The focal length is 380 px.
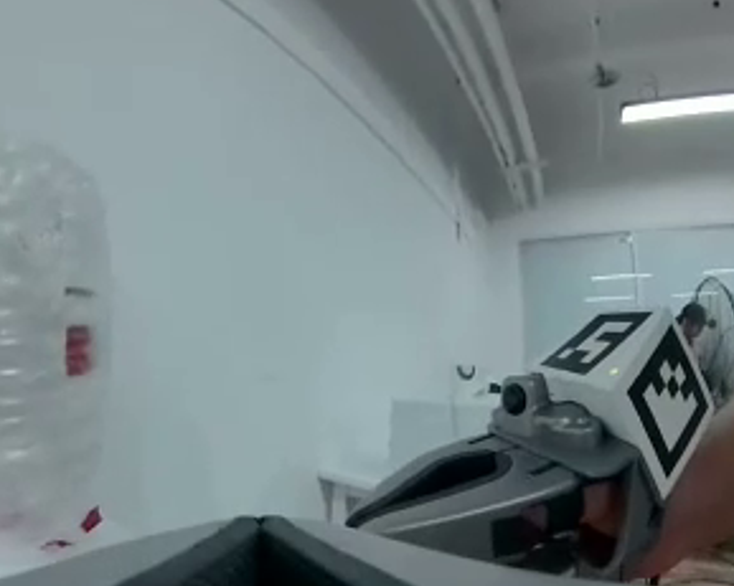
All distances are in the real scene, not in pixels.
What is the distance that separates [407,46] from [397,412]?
7.279ft

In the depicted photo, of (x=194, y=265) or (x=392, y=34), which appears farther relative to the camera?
(x=392, y=34)

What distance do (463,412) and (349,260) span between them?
653 mm

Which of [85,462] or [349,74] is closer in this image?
[85,462]

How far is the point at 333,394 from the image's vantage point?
4.012 ft

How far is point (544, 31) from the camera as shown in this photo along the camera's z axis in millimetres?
2570

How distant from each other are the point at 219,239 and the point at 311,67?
847mm

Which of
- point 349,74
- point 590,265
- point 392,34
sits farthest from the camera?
point 590,265

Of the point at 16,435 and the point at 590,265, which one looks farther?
the point at 590,265

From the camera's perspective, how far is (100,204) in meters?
0.392

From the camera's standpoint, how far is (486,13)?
1.623 meters

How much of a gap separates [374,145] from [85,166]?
1.285 m

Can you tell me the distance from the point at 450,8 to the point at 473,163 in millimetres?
1723

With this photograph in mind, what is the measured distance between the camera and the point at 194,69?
33.26 inches

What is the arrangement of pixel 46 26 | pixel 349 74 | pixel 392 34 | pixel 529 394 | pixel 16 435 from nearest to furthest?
pixel 529 394, pixel 16 435, pixel 46 26, pixel 349 74, pixel 392 34

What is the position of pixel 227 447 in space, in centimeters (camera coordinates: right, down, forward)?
(-31.8, 36.9, 81.5)

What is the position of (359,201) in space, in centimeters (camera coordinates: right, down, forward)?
(-2.3, -35.3, 149.5)

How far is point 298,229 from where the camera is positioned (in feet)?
3.750

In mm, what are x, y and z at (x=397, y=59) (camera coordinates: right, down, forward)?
(224, -1322, 2091)

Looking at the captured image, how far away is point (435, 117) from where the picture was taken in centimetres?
253.5

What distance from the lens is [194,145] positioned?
2.711ft

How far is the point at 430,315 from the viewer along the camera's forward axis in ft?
6.621

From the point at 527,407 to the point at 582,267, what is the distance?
355.5 centimetres
